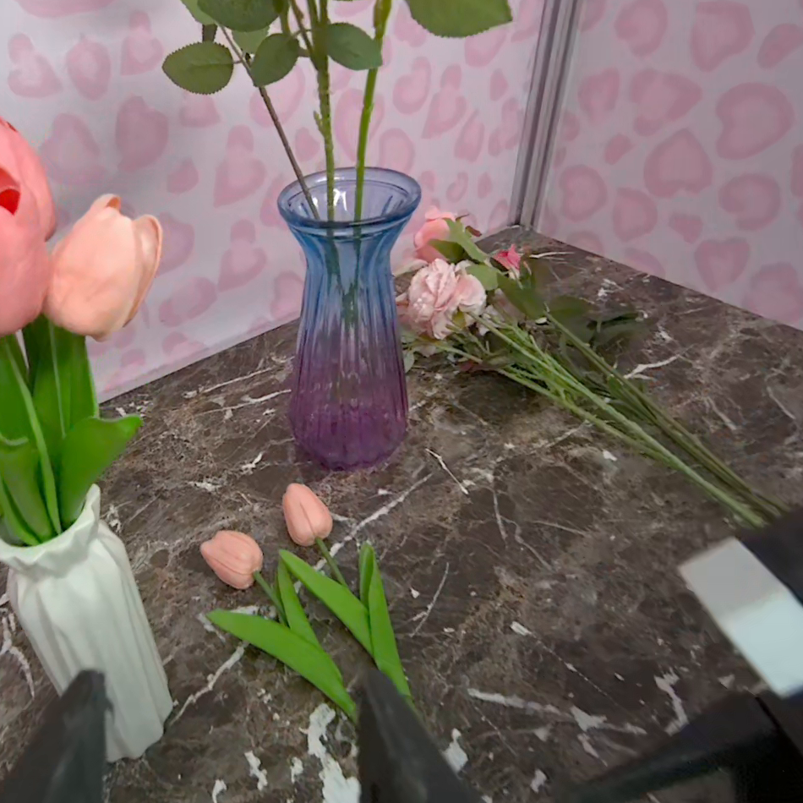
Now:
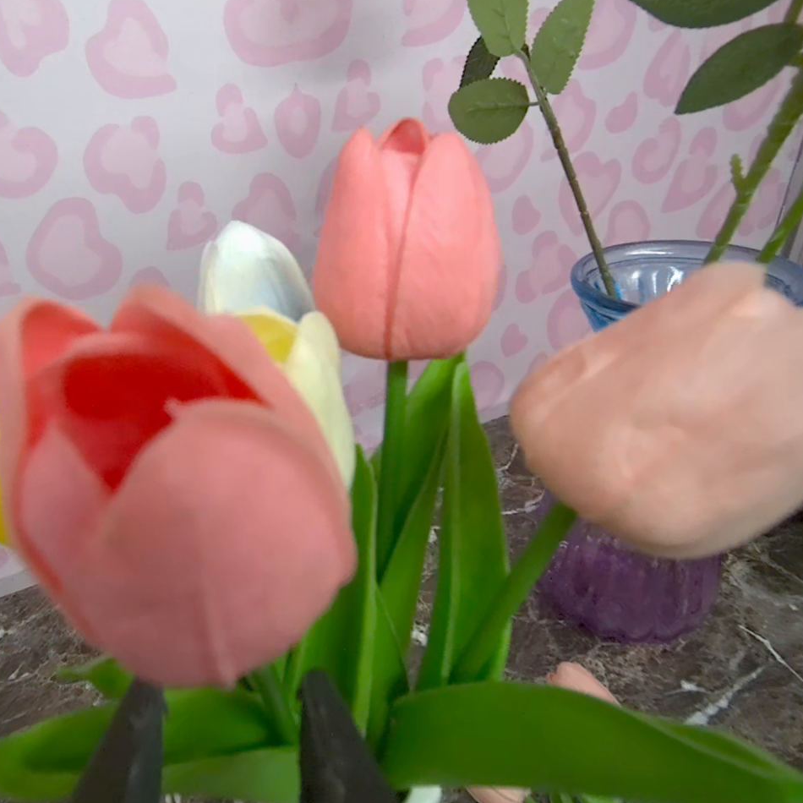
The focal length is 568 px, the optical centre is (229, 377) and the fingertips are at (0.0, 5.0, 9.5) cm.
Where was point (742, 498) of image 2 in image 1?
[109, 307]
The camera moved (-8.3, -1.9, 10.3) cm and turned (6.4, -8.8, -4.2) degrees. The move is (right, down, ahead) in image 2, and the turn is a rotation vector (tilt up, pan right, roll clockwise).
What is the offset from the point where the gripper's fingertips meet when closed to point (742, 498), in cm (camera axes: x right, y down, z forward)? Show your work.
Match in image 1: (109, 307)
Lens distortion: small
Corrected for the turn = (109, 307) rotated by (-6.4, 8.8, 4.2) degrees = (202, 366)
Shift in x = 202 - 742 = -540 px
Pixels from centre = 202 - 229 = -27 px
Depth = (focal length · move right - pixels from centre · move ahead) / shift = (568 · (-8.3) - (-27) · 10.3) / (-540) = (-4714.4 - (-278.1)) / (-540) = -4436.3 / (-540) = 8.2 cm
Right of the camera = (x - centre x) · depth / focal length = (742 - 229) · 8.2 / 568 = 7.4 cm
Down from the camera = (y - centre y) · depth / focal length = (498 - 377) · 8.2 / 568 = 1.7 cm
From the fingertips = (right, down, depth) - fingertips = (7.4, 1.7, 8.2) - (0.0, 5.0, 9.5) = (7.4, -3.3, -1.3) cm
Between the fingers? no
